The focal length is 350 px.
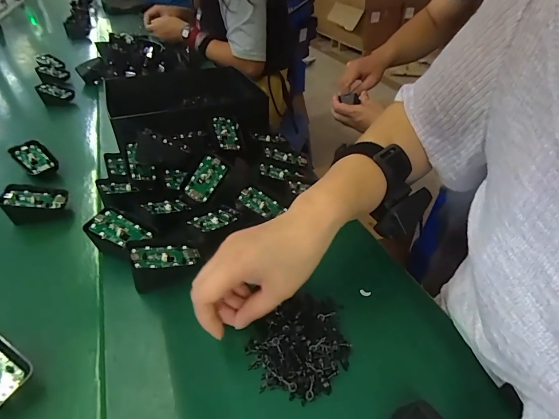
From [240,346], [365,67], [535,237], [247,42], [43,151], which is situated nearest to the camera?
[535,237]

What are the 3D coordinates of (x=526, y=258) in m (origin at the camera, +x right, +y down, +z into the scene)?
(0.120, 0.024, 0.171)

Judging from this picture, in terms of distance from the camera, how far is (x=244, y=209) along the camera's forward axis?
1.356 ft

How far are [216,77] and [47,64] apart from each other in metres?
0.461

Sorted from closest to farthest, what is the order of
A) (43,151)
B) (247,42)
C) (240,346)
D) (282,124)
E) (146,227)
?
(240,346) < (146,227) < (43,151) < (247,42) < (282,124)

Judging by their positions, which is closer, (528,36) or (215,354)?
(528,36)

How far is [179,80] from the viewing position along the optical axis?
0.620 m

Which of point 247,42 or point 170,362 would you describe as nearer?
point 170,362

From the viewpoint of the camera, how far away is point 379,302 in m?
0.344

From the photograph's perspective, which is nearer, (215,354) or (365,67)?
(215,354)

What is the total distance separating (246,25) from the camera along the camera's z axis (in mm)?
904

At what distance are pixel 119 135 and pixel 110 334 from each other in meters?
0.268

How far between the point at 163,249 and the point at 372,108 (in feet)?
1.940

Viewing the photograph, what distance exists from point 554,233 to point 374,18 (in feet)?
8.946

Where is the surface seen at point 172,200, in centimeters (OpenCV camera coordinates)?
(-13.1, -1.1, 42.9)

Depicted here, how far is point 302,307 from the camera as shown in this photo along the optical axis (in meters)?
0.323

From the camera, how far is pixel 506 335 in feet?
0.605

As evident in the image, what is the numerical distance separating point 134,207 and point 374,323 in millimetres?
282

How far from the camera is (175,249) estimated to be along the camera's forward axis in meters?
0.365

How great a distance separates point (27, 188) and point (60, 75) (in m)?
0.489

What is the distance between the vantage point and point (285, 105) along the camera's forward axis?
3.727 ft

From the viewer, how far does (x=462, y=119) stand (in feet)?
0.907

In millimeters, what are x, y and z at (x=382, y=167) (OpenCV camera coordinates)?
(94, -38, 320)
